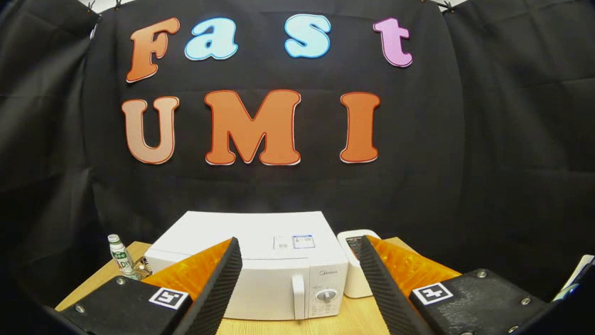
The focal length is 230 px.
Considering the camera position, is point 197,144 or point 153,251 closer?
point 153,251

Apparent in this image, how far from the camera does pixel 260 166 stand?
85.3cm

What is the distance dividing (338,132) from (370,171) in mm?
217

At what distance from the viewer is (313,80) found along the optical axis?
812mm

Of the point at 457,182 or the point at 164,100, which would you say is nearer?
the point at 164,100

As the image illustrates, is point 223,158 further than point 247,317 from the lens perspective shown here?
Yes

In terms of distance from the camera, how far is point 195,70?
0.767 meters

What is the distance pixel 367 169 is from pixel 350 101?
0.311 metres

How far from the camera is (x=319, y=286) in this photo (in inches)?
15.98

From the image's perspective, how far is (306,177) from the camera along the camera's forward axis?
2.862 feet

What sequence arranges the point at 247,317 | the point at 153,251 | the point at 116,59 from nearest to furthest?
1. the point at 153,251
2. the point at 247,317
3. the point at 116,59

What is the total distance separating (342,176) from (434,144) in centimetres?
44.4

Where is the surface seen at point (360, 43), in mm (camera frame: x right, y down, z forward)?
(261, -579, 802)

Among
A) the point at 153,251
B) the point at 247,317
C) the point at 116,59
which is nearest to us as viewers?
the point at 153,251

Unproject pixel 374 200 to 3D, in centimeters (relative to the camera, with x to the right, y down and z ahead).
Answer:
(31.4, 15.8, 90.6)

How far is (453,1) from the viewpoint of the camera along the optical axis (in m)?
0.773

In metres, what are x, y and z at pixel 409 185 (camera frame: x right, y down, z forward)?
(0.474, 0.099, 0.907)

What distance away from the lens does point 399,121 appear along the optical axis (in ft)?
2.836

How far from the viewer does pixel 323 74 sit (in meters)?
0.811

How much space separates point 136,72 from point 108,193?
2.116 feet

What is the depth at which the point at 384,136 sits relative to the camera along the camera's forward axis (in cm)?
86.9

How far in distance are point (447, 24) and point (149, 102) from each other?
150.5 centimetres

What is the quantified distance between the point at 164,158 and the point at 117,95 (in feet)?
1.371
